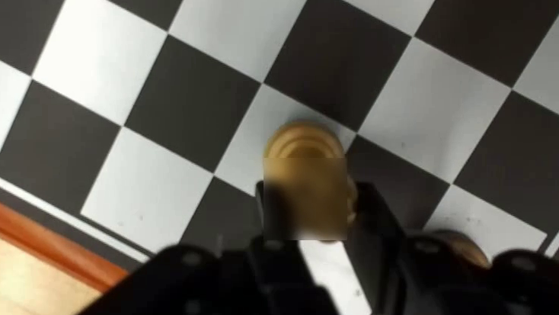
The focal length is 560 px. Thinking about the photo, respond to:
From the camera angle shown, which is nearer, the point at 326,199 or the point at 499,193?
the point at 326,199

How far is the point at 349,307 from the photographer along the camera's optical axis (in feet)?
0.74

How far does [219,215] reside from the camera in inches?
8.55

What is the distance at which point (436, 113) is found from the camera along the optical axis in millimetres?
210

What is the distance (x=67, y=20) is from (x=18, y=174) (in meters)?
0.06

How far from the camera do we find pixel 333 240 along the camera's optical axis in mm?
163

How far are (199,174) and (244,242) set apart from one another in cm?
3.3

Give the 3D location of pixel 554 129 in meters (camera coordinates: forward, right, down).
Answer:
(0.211, 0.097, -0.010)

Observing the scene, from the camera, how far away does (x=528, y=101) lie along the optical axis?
0.687 ft

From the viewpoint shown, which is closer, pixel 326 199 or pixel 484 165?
pixel 326 199

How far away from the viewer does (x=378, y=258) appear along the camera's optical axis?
0.469 feet

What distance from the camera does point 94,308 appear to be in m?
0.10

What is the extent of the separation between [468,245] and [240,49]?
110 mm

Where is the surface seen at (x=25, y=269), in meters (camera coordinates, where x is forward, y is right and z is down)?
(0.240, -0.114, 0.050)

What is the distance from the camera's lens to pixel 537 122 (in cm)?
21.1

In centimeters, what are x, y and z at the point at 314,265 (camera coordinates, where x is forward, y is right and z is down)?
(22.1, 1.3, 4.2)

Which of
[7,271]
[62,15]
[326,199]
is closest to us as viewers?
[326,199]

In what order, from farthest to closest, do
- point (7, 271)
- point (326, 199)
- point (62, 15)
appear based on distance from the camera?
point (7, 271) > point (62, 15) > point (326, 199)

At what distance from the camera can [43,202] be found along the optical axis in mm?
217

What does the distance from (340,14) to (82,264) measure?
143mm

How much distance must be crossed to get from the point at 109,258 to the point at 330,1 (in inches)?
5.18

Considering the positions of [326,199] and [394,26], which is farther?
[394,26]
